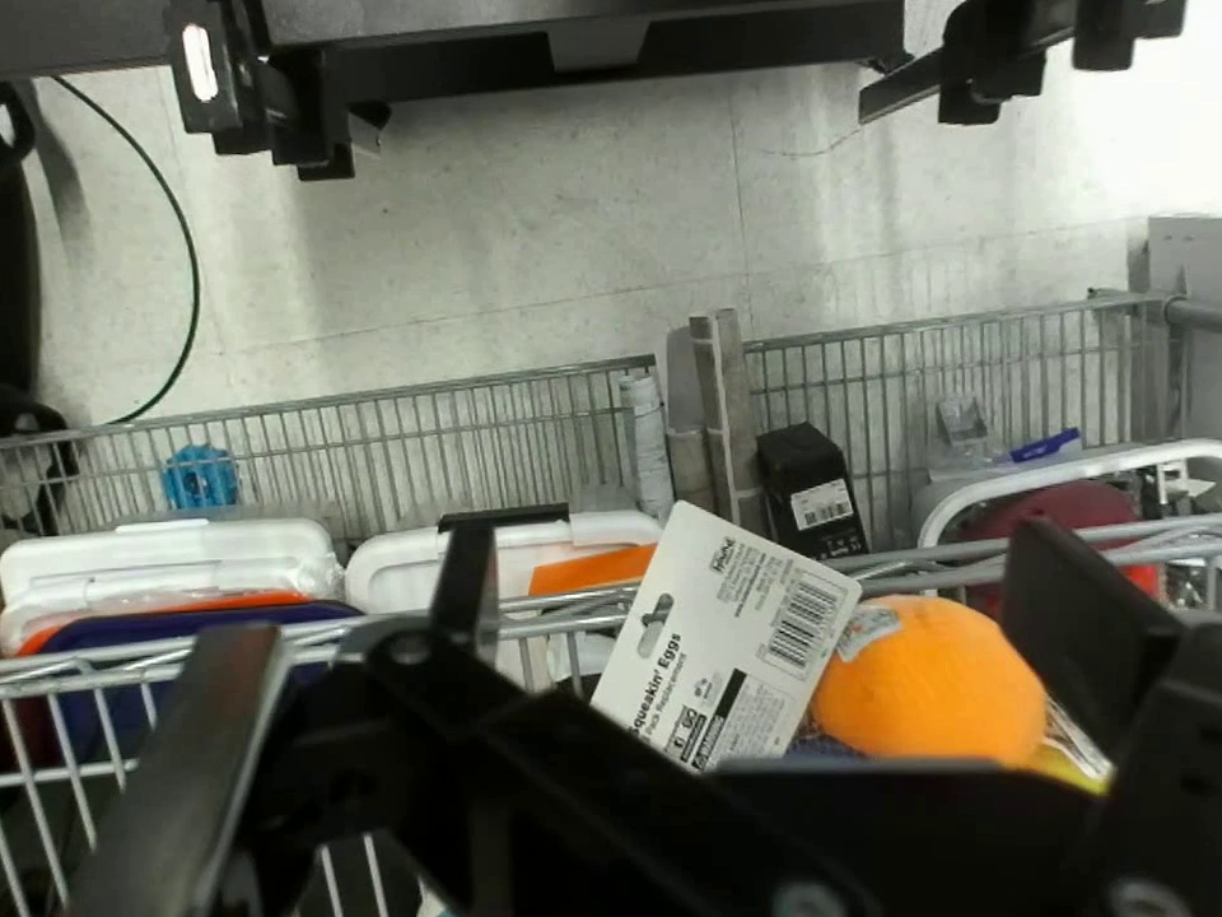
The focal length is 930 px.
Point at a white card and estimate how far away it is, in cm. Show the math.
Location: (738, 615)
Edge pixels: (632, 610), (812, 691)
Size in pixels = sqrt((812 - 632)^2 + (691 - 610)^2) = 197 px
Actual size: about 7.4 cm
Depth = focal length * actual size / size in pixels = 930 * 7.4 / 197 = 34.9 cm
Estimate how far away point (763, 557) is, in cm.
34.8
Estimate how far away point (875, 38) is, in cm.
91.2
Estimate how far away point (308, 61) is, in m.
0.321
